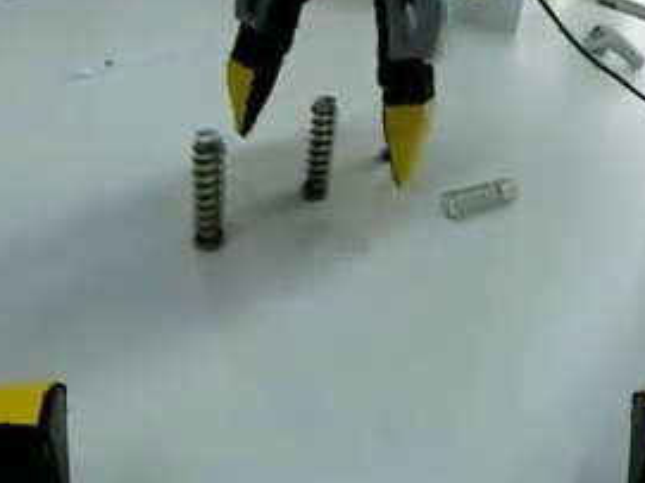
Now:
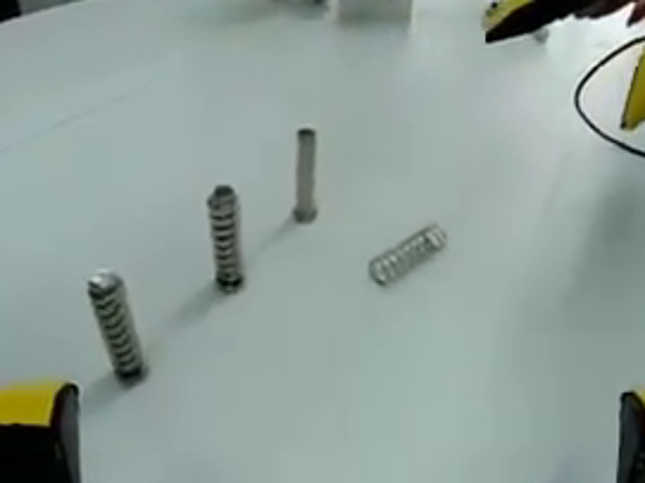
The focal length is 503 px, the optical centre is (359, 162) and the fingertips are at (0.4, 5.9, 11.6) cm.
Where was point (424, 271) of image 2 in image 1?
[493, 216]
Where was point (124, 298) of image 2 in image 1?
[223, 167]
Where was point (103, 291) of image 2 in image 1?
[208, 148]
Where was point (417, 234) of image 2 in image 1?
[492, 183]
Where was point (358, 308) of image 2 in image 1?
[427, 232]
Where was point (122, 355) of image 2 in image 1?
[205, 220]
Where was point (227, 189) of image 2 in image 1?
[331, 99]
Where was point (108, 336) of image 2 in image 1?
[198, 196]
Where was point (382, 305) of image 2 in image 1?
[450, 237]
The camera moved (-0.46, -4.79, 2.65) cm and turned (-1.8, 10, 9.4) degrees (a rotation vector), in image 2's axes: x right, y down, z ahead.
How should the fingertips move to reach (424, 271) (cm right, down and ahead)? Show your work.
Match in image 1: (493, 216)
Lens distortion: small
Without the rotation = (493, 216) rotated by (1.8, -10, -9.4) degrees = (408, 184)
Disparity in y = 184 - 271 = -87 px
Pixels from centre = 184 - 162 = 22 px
Depth = (focal length * move down - pixels from centre * move ahead) / disparity = (503 * (-4.79) - 22 * 2.65) / (-87) = (-2409.37 - 58.3) / (-87) = -2467.67 / (-87) = 28.4 cm
Right of the camera = (x - centre x) * depth / focal length = (424 - 359) * 28.4 / 503 = 3.7 cm
Down from the camera = (y - centre y) * depth / focal length = (271 - 162) * 28.4 / 503 = 6.2 cm
From the fingertips = (right, down, depth) - fingertips = (3.7, 6.2, 28.4) - (0.4, 5.9, 11.6) = (3.3, 0.3, 16.8) cm
Between the fingers? no
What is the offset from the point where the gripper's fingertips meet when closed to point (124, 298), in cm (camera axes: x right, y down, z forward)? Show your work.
Match in image 1: (223, 167)
Lens distortion: too large to triangulate
Depth ≈ 17.7 cm
Right of the camera ≈ -9.2 cm
Down from the camera ≈ 5.3 cm
From the fingertips = (right, down, depth) - fingertips = (-9.2, 5.3, 17.7) - (0.4, 5.9, 11.6) = (-9.6, -0.6, 6.1) cm
Between the fingers? no
